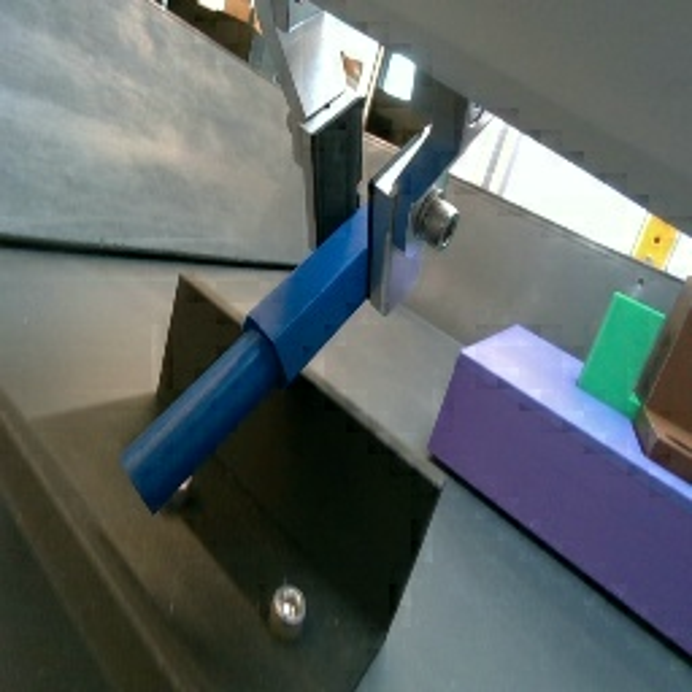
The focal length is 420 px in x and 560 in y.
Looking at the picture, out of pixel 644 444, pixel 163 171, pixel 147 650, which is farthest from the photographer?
pixel 163 171

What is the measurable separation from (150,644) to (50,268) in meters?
0.241

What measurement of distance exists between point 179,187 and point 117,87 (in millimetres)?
73

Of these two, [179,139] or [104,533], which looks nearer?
[104,533]

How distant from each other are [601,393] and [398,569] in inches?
9.08

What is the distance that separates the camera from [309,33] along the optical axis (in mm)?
121

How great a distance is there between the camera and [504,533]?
0.720ft

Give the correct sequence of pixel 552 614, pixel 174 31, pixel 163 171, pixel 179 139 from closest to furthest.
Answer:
pixel 552 614, pixel 163 171, pixel 179 139, pixel 174 31

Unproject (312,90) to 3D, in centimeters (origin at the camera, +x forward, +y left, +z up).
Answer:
(12.5, 0.8, 5.7)

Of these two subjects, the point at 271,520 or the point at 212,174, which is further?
the point at 212,174

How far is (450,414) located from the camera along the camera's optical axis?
0.798 ft

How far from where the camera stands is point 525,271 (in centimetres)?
50.2

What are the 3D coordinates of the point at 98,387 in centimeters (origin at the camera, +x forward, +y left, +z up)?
(18.1, 10.4, -1.4)

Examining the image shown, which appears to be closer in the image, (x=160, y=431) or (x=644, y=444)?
(x=160, y=431)

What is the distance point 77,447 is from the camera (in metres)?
0.139

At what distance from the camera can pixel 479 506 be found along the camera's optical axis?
233mm

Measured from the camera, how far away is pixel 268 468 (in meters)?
0.150

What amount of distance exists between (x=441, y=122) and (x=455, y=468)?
0.559 ft

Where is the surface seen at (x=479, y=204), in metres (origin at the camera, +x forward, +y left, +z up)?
(0.531, -0.178, 0.134)

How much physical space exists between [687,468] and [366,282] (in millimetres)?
187

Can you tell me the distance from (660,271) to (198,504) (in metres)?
0.515

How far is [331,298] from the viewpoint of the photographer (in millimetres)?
132

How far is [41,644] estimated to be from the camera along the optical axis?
0.323 feet
